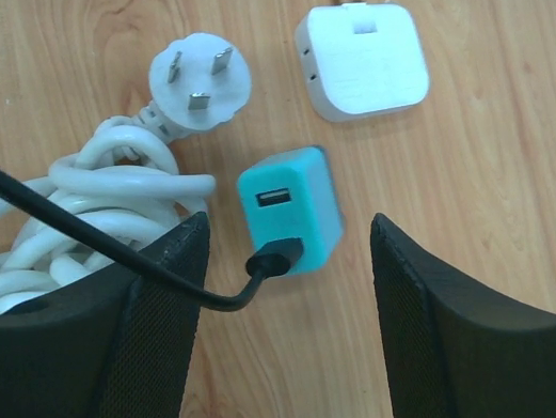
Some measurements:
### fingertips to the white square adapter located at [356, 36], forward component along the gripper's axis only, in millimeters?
111

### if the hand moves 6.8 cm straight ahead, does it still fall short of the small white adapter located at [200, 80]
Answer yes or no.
no

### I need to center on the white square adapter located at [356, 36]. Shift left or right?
right

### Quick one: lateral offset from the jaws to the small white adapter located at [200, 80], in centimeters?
3.1 to the left

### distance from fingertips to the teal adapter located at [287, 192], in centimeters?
1.0

